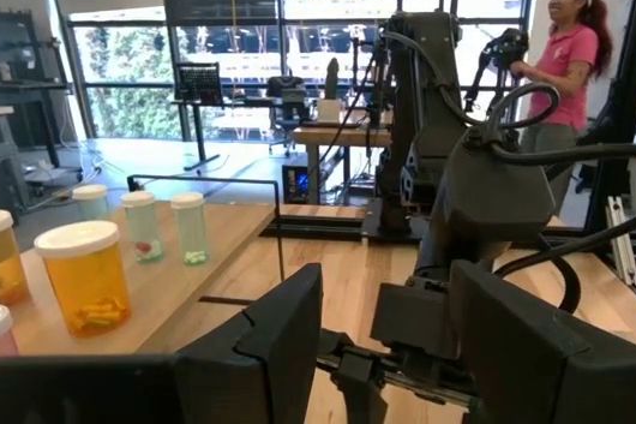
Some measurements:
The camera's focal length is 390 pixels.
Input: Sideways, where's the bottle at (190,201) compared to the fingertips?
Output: Left: 148 mm
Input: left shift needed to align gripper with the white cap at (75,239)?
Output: Yes
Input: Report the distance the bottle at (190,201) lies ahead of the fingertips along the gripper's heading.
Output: 220 mm
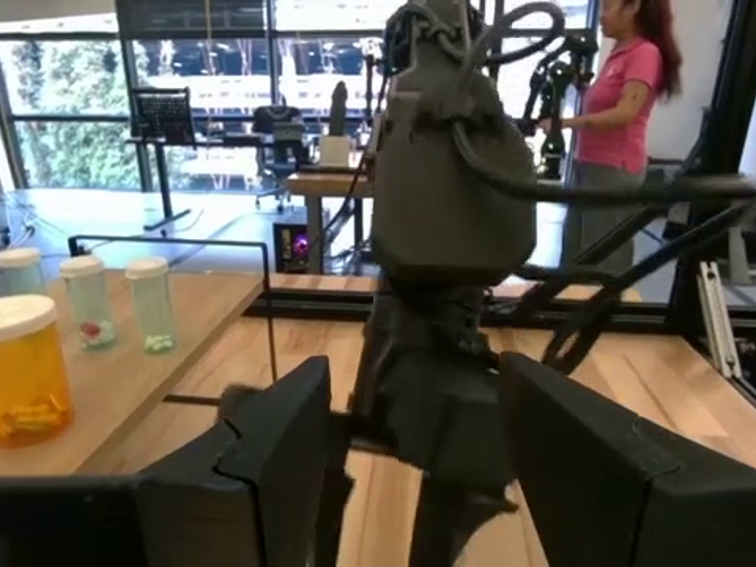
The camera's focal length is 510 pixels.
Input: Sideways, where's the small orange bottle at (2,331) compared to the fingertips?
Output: Left: 177 mm
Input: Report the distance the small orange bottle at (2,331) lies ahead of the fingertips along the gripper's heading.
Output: 113 mm
